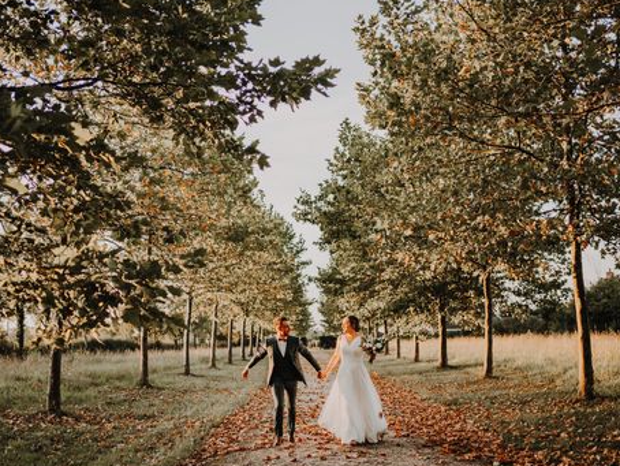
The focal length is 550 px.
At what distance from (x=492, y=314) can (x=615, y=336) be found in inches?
262

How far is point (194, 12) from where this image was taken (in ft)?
17.4

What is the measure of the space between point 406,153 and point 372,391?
4.64m

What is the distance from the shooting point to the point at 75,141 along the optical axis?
4220 millimetres

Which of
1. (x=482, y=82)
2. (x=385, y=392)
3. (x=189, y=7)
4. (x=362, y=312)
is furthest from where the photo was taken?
(x=362, y=312)

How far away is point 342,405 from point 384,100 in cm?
570

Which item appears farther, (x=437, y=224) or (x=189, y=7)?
(x=437, y=224)

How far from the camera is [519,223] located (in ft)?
39.2

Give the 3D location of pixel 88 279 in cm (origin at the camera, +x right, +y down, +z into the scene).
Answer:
(-191, 40, 462)

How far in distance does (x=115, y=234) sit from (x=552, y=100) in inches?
315

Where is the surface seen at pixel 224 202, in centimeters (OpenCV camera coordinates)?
(-362, -126, 2324)

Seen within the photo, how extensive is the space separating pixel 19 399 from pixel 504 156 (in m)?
13.2

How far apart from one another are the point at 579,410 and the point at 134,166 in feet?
37.1

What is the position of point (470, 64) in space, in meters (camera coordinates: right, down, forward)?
(2.49, -2.61, 8.97)

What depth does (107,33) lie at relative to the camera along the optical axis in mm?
5471

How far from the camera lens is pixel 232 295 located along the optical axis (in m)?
27.9

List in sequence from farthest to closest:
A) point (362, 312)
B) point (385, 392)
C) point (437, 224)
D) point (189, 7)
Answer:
1. point (362, 312)
2. point (385, 392)
3. point (437, 224)
4. point (189, 7)

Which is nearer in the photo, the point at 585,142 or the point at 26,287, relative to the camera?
the point at 26,287

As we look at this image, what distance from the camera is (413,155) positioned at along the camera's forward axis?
11014mm

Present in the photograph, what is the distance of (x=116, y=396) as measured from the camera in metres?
16.5

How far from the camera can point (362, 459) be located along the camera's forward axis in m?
9.08

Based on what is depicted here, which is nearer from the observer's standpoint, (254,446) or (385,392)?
(254,446)

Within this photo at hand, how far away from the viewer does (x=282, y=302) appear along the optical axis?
43215 millimetres
